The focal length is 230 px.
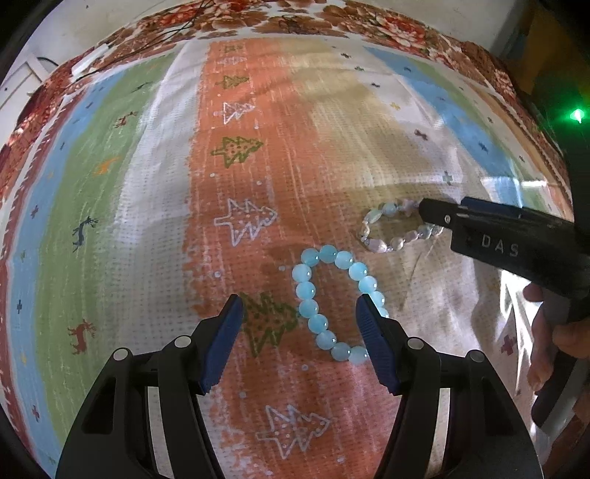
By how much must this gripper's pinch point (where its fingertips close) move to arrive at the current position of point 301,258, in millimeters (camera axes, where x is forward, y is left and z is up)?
(10, -2, 25)

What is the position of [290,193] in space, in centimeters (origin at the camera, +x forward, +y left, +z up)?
(16.0, 0.6, 3.6)

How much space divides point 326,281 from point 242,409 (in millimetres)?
93

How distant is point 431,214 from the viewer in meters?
0.143

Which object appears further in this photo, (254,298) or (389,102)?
(389,102)

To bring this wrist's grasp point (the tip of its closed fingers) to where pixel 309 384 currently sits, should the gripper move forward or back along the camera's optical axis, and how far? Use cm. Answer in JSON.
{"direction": "back", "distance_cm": 2.0}

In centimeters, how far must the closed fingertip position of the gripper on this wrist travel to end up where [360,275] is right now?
4.3

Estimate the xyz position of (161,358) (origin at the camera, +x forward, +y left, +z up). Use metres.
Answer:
(0.061, 0.048, -0.040)

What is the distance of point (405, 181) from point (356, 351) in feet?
0.462

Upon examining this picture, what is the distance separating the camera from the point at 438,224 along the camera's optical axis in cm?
13.7

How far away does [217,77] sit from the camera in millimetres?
222

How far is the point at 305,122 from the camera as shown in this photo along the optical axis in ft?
0.636

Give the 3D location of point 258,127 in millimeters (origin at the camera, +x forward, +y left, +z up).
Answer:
(187, 37, 107)

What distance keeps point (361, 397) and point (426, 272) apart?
3.77 inches

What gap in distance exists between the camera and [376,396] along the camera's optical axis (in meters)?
0.109

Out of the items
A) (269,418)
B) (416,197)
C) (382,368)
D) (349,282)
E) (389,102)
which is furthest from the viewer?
(389,102)

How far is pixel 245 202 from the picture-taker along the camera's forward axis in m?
0.154

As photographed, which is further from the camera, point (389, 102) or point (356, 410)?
point (389, 102)

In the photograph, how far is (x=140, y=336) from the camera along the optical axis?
0.105 metres

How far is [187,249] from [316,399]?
0.397ft

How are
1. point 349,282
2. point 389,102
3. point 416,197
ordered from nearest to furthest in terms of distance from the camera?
point 349,282 → point 416,197 → point 389,102

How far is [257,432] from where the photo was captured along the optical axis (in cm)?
9.4

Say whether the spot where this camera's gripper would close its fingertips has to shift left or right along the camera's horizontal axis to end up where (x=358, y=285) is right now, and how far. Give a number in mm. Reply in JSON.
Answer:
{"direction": "right", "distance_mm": 37}

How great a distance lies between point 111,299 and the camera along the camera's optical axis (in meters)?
0.110

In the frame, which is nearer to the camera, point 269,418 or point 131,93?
point 269,418

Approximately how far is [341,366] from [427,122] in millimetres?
286

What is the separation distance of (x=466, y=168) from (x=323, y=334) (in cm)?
23.2
